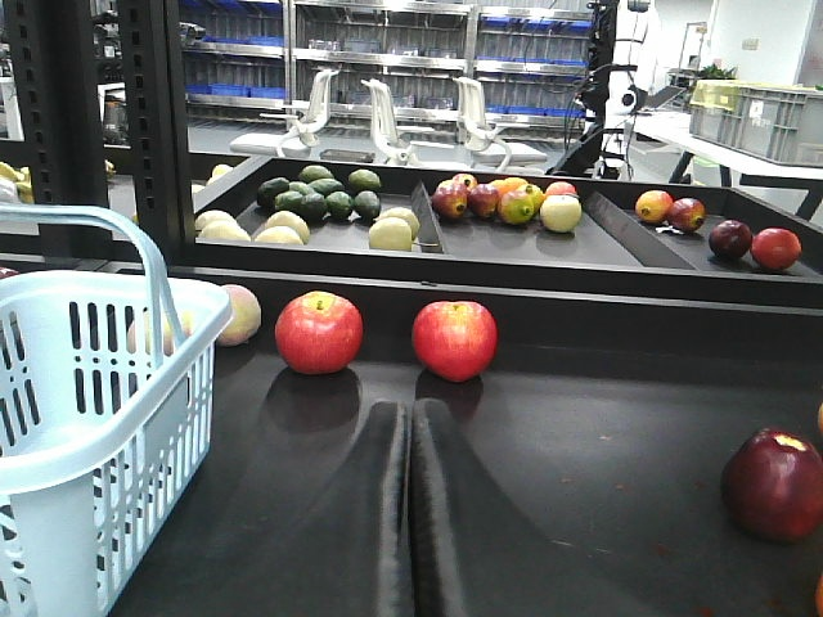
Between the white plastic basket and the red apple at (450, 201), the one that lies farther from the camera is the red apple.
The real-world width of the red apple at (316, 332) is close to 9.7 centimetres.
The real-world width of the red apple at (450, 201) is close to 7.8 centimetres.
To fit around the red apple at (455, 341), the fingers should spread 9.3 centimetres.
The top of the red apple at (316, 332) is 8.0 centimetres above the shelf.
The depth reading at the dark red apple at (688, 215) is 137.6 centimetres.
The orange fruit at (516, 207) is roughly 7.7 centimetres across.
